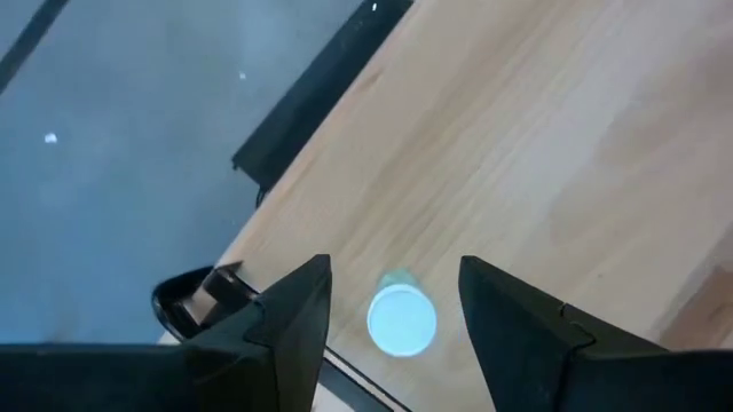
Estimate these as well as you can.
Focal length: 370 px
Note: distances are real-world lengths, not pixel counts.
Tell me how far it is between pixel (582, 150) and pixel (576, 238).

Approximately 4.7cm.

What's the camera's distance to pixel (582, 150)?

About 19.5cm.

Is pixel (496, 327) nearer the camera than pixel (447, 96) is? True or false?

true

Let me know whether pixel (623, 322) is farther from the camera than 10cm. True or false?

true

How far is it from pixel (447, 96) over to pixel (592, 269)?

Roughly 12.0cm.

